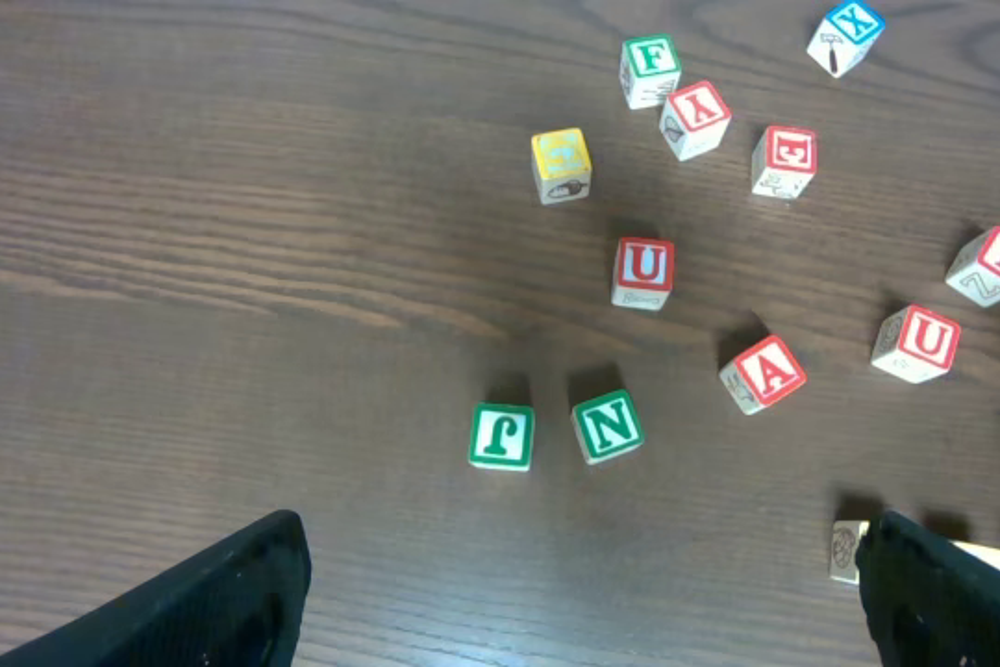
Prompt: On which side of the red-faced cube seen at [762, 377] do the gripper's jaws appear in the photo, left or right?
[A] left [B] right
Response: A

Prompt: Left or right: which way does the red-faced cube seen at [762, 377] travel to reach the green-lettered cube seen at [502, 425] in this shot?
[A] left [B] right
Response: A

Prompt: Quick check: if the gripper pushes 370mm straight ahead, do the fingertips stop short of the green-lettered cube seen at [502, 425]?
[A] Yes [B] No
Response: B

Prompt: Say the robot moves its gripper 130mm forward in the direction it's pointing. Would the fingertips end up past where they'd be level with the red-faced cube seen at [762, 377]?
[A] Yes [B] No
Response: B

